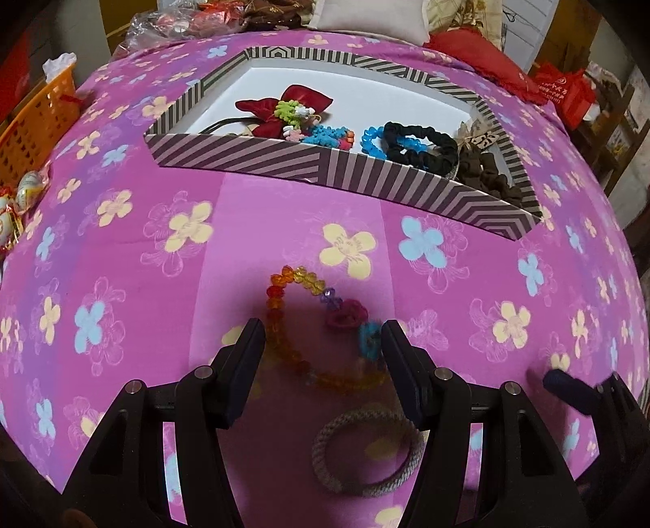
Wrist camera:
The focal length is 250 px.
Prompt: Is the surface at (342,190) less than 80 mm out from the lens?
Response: No.

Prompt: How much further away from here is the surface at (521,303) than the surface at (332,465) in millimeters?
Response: by 48 mm

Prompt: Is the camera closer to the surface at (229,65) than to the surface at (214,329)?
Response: No.

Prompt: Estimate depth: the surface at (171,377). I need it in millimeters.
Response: That's 111 mm.

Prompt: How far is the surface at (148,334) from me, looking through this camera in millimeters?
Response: About 119 mm.

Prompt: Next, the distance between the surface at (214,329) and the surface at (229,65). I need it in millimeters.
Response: Close to 296 mm.

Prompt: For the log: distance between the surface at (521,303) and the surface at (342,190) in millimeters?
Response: That's roughly 165 mm.

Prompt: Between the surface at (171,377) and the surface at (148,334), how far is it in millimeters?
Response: Best guess: 30 mm.

